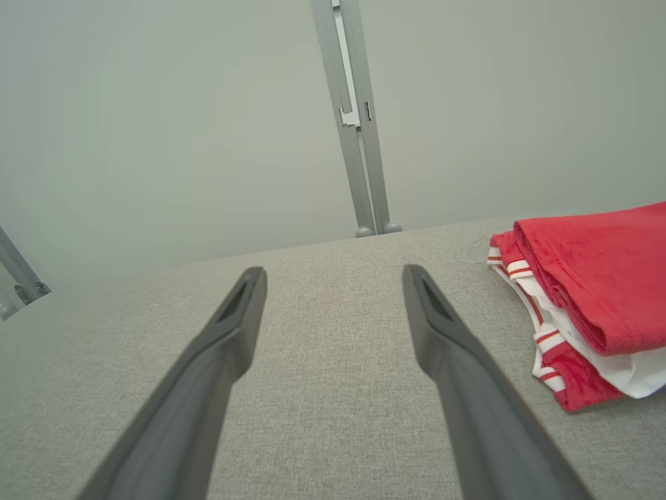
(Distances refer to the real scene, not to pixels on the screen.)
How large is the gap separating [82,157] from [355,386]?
856 millimetres

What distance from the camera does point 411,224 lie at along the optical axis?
791mm

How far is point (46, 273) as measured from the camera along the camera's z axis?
97.1cm

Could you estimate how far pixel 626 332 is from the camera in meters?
0.188

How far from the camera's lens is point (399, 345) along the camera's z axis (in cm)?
29.3

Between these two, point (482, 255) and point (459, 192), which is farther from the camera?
point (459, 192)

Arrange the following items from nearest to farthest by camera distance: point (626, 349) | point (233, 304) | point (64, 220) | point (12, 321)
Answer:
1. point (233, 304)
2. point (626, 349)
3. point (12, 321)
4. point (64, 220)

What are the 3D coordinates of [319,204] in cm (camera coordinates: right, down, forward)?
(-3.1, -10.4, 78.4)

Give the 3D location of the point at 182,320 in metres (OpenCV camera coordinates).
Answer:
(-0.176, 0.082, 0.394)

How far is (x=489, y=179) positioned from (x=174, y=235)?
0.751 meters

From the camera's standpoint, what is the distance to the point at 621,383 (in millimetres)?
197

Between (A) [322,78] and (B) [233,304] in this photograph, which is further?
(A) [322,78]

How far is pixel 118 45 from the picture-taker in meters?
0.645

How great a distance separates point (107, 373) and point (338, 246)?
0.308 m

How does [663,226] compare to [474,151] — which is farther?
[474,151]

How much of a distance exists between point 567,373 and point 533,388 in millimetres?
24

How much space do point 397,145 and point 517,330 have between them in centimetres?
50.6

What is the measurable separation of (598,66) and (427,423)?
2.296 feet

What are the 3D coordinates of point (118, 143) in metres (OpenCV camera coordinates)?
(-0.484, -0.241, 0.749)

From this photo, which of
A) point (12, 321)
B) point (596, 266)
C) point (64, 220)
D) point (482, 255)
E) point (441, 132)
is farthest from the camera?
point (64, 220)

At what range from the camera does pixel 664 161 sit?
2.173ft

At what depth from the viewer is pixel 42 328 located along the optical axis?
0.462 meters

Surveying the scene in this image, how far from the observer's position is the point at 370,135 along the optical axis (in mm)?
697
